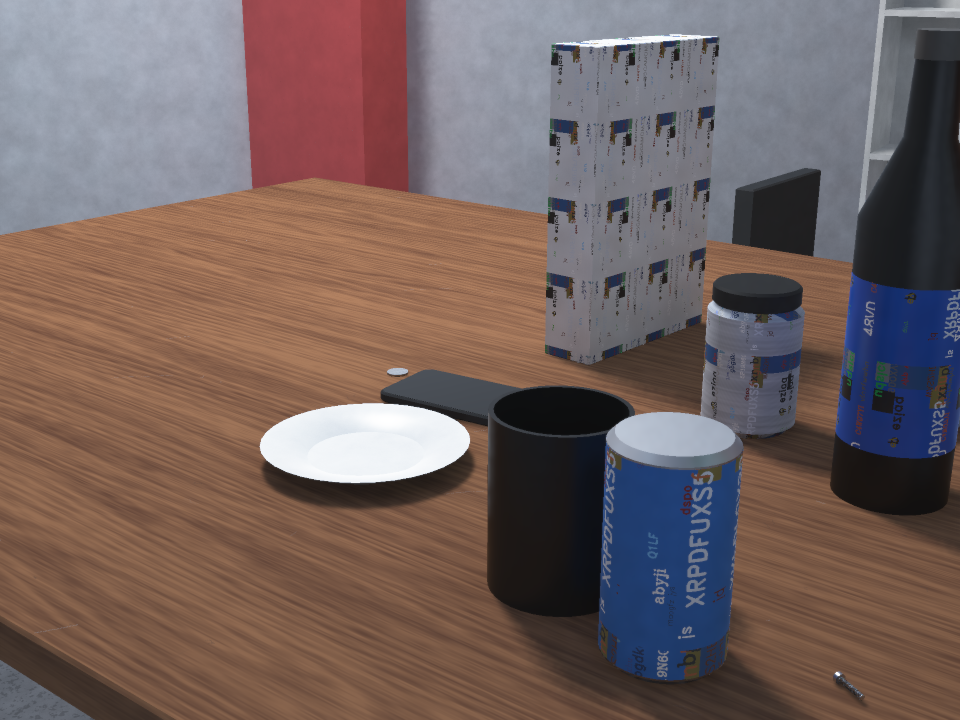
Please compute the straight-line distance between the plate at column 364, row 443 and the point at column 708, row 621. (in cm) 36.0
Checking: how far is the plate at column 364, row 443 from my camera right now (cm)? 88.7
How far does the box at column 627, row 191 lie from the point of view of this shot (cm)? 105.6
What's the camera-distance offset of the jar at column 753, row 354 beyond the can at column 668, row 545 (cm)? 30.9
